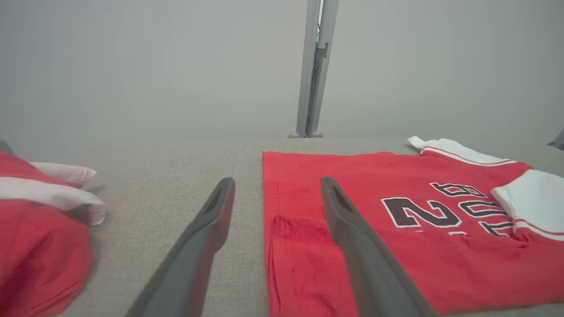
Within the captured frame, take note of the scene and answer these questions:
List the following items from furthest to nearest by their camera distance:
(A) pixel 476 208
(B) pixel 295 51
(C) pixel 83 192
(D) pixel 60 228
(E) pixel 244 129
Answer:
(E) pixel 244 129, (B) pixel 295 51, (A) pixel 476 208, (C) pixel 83 192, (D) pixel 60 228

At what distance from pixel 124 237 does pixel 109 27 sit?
54.2 centimetres

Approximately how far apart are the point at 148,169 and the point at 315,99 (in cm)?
49.3

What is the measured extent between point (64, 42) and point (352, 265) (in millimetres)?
766

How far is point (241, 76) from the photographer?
1.939 ft

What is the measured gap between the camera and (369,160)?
0.332m

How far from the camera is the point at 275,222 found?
0.213 metres

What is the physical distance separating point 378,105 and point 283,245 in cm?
62.4

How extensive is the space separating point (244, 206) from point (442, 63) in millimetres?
712

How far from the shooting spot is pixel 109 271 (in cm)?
18.1

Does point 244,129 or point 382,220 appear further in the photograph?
point 244,129

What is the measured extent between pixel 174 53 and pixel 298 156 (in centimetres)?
44.2

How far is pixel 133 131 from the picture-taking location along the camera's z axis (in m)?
0.651

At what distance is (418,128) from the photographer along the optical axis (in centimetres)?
74.3

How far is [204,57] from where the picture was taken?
1.820 feet

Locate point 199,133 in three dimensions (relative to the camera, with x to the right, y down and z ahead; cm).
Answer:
(-25.5, -6.7, 67.6)

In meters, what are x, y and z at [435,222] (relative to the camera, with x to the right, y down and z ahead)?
(0.166, 0.074, 0.233)

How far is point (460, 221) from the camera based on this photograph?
23.3cm

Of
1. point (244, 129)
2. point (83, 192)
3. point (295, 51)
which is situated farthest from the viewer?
point (244, 129)

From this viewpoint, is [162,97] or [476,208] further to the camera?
[162,97]

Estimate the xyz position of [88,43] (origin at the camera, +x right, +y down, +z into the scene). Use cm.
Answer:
(-47.3, -27.4, 50.5)

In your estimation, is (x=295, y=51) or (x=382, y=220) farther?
(x=295, y=51)

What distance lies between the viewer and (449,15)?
1.794 feet
